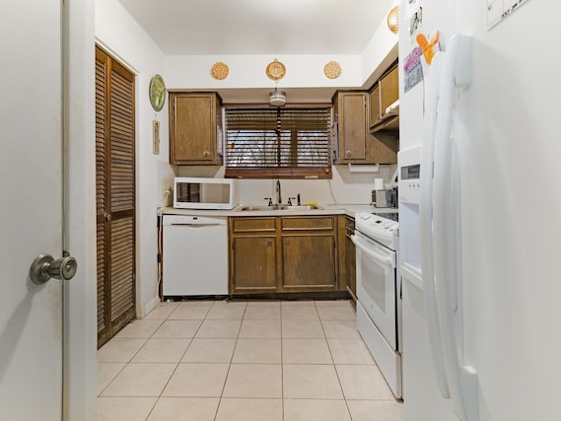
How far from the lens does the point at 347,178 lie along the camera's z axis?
375cm

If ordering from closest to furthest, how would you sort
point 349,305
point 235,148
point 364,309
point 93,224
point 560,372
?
1. point 560,372
2. point 93,224
3. point 364,309
4. point 349,305
5. point 235,148

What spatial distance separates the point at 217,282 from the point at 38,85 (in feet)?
8.70

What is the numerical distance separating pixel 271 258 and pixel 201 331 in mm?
1019

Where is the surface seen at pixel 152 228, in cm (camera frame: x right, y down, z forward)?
(-127, 18, 296)

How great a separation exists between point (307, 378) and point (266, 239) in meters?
1.54

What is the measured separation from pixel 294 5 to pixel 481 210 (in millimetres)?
2376

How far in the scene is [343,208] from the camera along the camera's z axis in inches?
129

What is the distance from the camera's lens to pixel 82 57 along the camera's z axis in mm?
837

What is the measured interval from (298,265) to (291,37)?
7.39 ft

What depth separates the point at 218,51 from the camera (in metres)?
3.18

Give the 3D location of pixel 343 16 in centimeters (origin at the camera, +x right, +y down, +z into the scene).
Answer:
(53, -163, 255)

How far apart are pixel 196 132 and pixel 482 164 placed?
3152 millimetres

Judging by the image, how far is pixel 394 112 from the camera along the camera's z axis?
2672mm

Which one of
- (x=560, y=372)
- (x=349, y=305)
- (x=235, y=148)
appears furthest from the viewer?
(x=235, y=148)

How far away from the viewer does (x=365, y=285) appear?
218 cm

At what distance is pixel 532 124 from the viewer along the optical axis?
514 mm

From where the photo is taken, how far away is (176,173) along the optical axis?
142 inches

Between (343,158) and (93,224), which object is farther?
(343,158)

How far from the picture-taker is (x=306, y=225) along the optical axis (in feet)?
10.4

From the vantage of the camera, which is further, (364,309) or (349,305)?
(349,305)

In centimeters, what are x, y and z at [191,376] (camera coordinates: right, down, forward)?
(-55, 102, 185)

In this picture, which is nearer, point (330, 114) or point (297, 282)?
point (297, 282)
